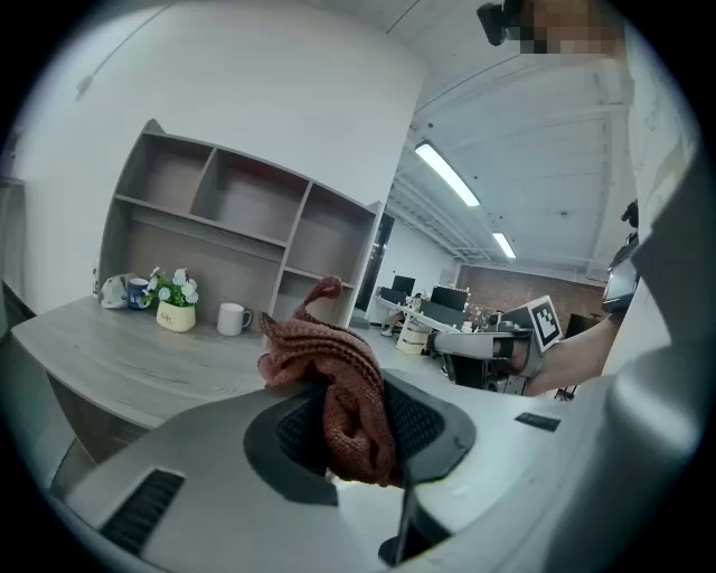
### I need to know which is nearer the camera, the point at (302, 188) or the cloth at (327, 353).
the cloth at (327, 353)

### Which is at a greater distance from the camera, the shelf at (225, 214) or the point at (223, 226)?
the shelf at (225, 214)

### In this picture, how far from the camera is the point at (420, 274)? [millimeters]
4464 millimeters

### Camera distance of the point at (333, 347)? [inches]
3.4 inches

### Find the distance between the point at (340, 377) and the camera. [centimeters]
8.2 centimeters

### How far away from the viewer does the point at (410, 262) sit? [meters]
4.249 meters

